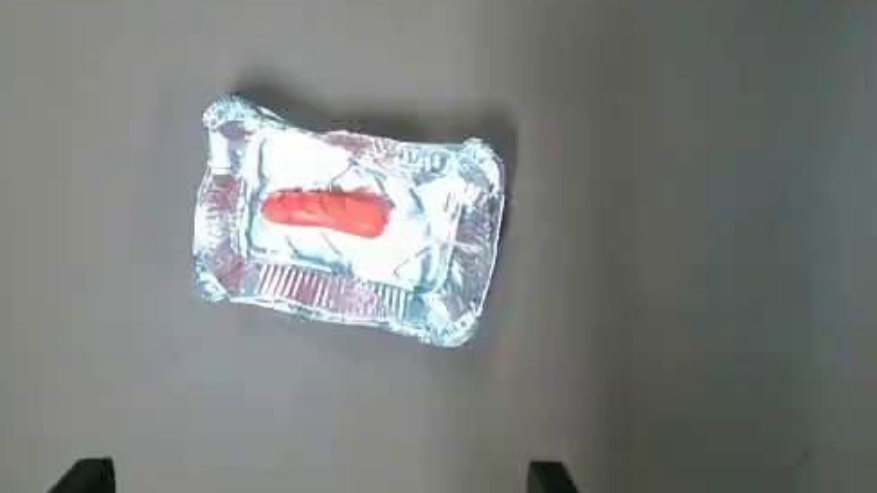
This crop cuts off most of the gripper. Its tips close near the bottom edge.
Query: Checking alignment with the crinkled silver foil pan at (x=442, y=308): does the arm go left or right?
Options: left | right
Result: right
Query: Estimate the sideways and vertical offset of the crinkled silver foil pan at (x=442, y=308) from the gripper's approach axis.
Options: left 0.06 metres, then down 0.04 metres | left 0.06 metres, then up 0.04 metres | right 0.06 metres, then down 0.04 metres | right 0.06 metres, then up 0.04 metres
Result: right 0.06 metres, then down 0.04 metres
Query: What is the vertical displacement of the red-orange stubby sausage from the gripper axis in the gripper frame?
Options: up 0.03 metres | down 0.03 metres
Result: up 0.03 metres
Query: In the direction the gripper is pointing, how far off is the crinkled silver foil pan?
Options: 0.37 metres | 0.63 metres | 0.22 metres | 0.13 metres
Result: 0.37 metres
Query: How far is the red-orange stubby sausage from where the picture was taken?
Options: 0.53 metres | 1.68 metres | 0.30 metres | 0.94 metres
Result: 0.53 metres
